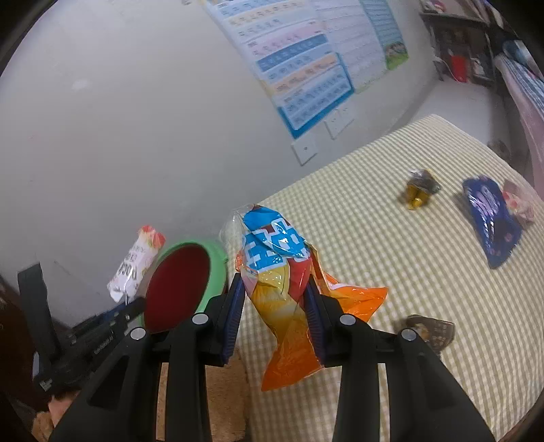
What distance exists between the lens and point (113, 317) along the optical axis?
153mm

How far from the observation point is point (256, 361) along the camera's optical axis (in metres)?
0.232

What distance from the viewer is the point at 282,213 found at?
37.6cm

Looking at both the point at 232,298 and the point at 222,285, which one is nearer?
the point at 232,298

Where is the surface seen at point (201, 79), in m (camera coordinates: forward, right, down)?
(0.412, -0.181, -0.385)

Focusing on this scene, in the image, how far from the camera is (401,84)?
2.792 feet

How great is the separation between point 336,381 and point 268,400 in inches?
3.38

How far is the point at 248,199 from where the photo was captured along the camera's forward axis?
0.652 meters

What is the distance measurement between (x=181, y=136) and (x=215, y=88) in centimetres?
15.6

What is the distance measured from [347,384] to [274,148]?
652mm

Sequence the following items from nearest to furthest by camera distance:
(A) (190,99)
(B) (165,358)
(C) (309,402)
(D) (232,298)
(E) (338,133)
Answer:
1. (B) (165,358)
2. (D) (232,298)
3. (C) (309,402)
4. (A) (190,99)
5. (E) (338,133)

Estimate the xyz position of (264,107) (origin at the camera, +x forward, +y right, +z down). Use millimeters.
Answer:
(544, -22, -361)

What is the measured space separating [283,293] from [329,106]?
778 millimetres

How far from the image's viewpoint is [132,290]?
189 mm

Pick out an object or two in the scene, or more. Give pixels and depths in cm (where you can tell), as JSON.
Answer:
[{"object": "blue packet", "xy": [491, 221]}, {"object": "wall chart", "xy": [306, 65], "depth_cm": 53.8}, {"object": "orange bag", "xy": [289, 306], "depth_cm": 10.3}]

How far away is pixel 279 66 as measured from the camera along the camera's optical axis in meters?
0.499

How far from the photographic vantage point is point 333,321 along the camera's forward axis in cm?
7.8

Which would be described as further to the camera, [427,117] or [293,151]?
[293,151]
